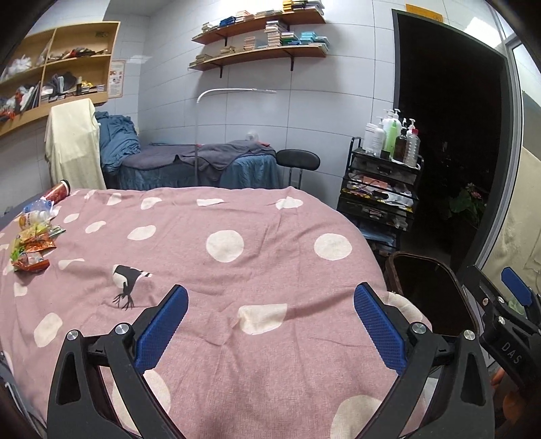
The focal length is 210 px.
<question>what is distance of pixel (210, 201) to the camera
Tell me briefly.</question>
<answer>It's about 49.6 cm away.</answer>
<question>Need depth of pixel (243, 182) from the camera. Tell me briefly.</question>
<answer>About 110.0 cm from the camera.</answer>
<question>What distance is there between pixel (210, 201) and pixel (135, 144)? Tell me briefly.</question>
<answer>Estimated: 173.7 cm.</answer>
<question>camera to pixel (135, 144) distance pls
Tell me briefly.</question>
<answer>It's 156.7 cm away.</answer>
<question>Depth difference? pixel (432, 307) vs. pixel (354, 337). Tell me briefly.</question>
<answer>22.1 cm behind.</answer>
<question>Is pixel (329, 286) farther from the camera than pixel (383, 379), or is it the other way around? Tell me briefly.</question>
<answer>That would be pixel (329, 286).</answer>
